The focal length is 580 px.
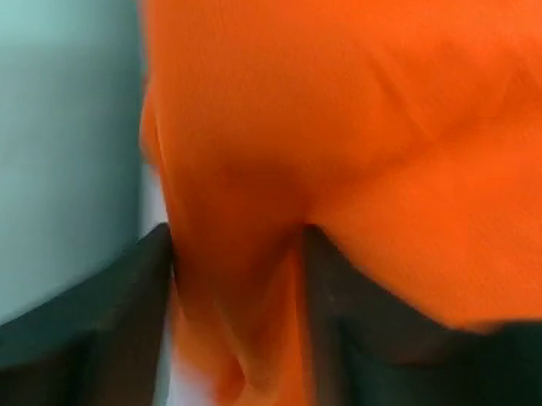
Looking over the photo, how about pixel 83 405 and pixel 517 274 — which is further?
pixel 517 274

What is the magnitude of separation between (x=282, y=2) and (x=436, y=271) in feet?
0.280

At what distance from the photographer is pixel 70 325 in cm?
8.3

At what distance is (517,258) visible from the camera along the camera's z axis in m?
0.161

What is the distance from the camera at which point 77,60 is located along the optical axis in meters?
0.297

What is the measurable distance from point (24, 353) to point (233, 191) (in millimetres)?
86

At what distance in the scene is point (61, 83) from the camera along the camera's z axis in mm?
287

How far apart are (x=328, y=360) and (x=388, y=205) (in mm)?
79

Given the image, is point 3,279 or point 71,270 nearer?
point 3,279

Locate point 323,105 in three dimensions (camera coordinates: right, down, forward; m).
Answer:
(0.014, -0.026, 0.156)

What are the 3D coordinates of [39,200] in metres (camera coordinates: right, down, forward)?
(-0.112, -0.001, 0.276)

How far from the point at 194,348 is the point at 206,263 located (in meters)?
0.025

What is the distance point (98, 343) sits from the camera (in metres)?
0.080

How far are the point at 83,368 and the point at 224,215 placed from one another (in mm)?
78

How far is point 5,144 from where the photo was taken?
9.98 inches

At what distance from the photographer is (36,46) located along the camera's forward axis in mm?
268

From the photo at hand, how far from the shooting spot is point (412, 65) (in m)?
0.160

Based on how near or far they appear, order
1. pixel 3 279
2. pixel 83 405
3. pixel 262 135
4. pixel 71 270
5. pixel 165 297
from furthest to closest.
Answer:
pixel 71 270, pixel 3 279, pixel 262 135, pixel 165 297, pixel 83 405

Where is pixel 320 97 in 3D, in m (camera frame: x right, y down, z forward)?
(0.013, -0.029, 0.156)

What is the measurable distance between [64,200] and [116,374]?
220 millimetres

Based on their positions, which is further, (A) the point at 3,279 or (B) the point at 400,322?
(A) the point at 3,279

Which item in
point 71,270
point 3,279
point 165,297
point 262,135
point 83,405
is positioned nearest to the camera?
point 83,405

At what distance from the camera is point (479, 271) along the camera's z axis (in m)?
0.159
